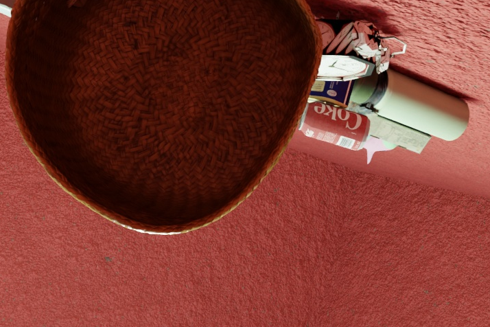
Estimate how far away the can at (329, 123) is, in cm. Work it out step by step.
Opposite edges: (302, 116), (368, 135)
Actual size parallel to the image plane ≈ 10.1 cm
Apparent size = √((368 - 302)² + (135 - 116)²) = 69 px
Focal length ≈ 630 px
Distance = focal length · actual size / apparent size = 630 · 10.1 / 69 = 92.2 cm
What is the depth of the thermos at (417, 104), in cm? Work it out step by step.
Opposite edges: (355, 80), (466, 128)
Actual size parallel to the image plane ≈ 19.6 cm
Apparent size = √((466 - 355)² + (128 - 80)²) = 121 px
Distance = focal length · actual size / apparent size = 630 · 19.6 / 121 = 102.0 cm
